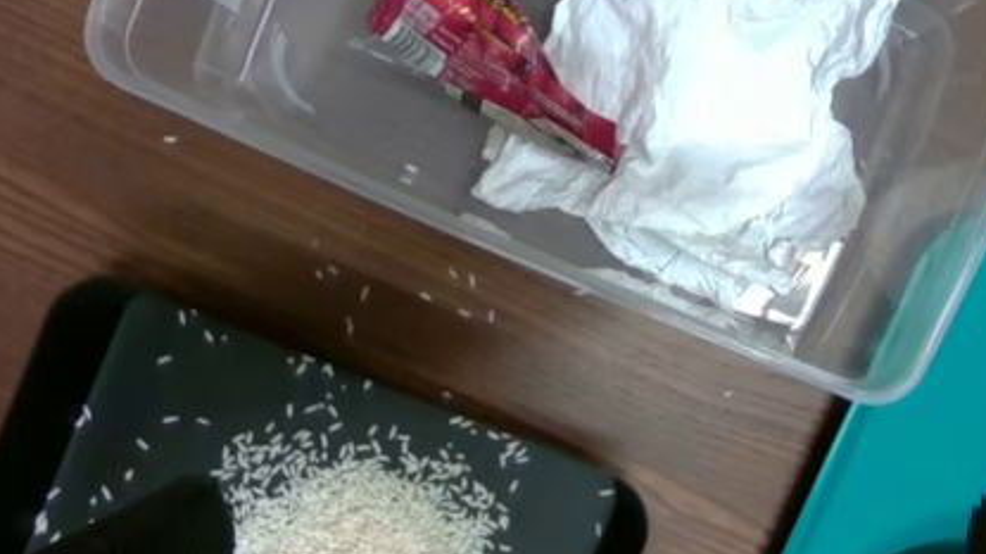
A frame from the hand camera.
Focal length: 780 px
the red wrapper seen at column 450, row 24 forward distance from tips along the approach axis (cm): 28.1
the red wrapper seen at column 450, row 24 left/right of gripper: left
